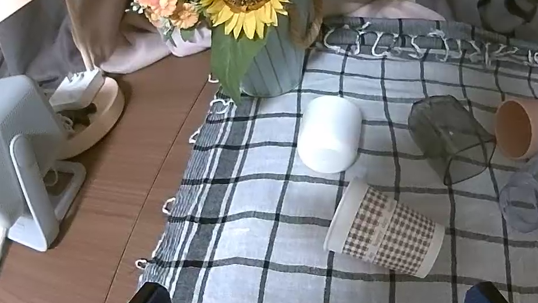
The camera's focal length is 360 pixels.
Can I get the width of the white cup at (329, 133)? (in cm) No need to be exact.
6

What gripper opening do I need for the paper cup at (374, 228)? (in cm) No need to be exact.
6

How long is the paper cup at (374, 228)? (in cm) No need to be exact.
9

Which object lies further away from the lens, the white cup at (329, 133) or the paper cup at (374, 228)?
white cup

